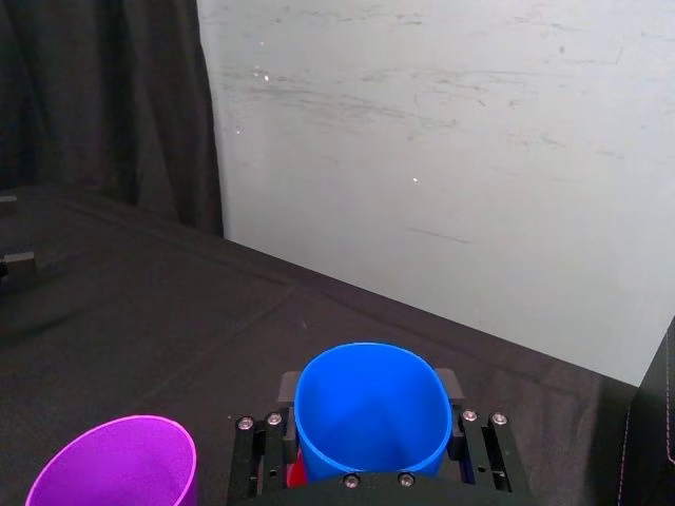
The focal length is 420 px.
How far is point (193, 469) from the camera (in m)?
0.175
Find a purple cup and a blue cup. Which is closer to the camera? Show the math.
Purple cup: pixel (134, 461), depth ≈ 20.5 cm
Blue cup: pixel (373, 411), depth ≈ 18.5 cm
Compare the depths: 18.5 < 20.5
Answer: blue cup
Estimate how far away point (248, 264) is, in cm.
50.8
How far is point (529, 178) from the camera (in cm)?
60.0
